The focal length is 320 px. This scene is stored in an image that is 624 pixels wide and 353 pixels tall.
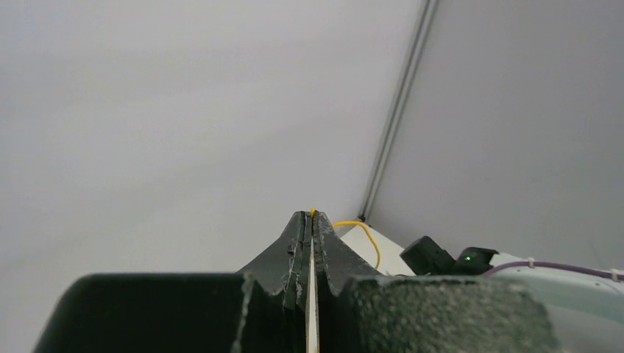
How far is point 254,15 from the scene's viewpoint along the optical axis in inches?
15.95

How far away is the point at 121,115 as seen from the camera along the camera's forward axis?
34.0cm

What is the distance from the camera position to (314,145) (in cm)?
65.8

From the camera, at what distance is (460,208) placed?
84.1 cm

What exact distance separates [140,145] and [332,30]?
0.35 m

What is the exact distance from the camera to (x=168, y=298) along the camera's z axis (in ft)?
0.10

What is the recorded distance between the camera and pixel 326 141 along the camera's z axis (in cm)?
68.5

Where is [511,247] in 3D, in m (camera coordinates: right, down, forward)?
(0.486, 0.171, 0.789)

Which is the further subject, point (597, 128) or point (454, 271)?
point (597, 128)

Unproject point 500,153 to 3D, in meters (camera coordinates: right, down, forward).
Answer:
(0.427, -0.059, 0.736)

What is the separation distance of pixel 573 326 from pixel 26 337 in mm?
1064

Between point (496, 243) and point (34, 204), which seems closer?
point (34, 204)

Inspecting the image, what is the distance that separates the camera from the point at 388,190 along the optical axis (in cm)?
97.1

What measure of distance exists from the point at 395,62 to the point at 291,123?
1.141 ft

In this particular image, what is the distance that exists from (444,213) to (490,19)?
0.48 meters

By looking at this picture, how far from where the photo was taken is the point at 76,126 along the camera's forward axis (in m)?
0.31

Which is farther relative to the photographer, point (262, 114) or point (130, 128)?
point (262, 114)
